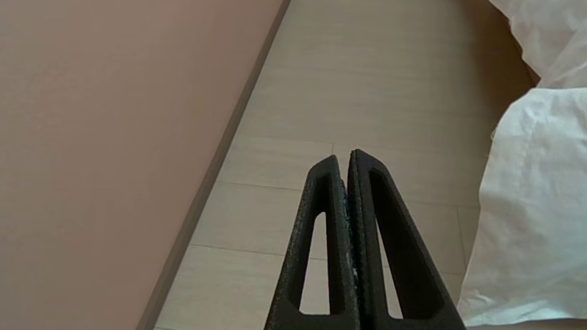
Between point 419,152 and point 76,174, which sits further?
point 419,152

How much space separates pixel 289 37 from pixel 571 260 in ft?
4.466

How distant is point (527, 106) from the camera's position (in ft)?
1.926

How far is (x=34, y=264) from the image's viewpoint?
50.4 centimetres

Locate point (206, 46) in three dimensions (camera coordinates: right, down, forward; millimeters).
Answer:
(-178, -244, 1008)

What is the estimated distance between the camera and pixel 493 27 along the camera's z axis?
1863mm

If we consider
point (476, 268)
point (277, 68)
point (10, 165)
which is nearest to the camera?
point (10, 165)

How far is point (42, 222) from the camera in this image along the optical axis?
1.682ft

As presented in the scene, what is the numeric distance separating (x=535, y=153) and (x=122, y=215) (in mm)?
555

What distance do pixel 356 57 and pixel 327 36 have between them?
0.618 feet

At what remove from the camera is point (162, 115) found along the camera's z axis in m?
0.815

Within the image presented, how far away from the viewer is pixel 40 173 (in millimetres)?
501

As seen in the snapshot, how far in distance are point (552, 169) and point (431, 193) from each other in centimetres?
54.6

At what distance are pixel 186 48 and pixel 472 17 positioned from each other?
4.707ft

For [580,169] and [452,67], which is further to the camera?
[452,67]

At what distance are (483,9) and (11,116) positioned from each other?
1.977 m

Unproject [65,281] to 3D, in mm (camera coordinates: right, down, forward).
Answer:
(-267, 137, 562)

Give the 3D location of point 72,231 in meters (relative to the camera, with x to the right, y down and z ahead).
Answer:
(-0.260, 0.078, 0.568)

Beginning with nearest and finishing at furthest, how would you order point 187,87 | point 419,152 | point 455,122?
point 187,87
point 419,152
point 455,122

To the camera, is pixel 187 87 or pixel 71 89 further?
pixel 187 87

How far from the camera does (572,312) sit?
0.686 meters

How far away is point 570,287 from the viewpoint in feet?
2.102

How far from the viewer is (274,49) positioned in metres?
1.677
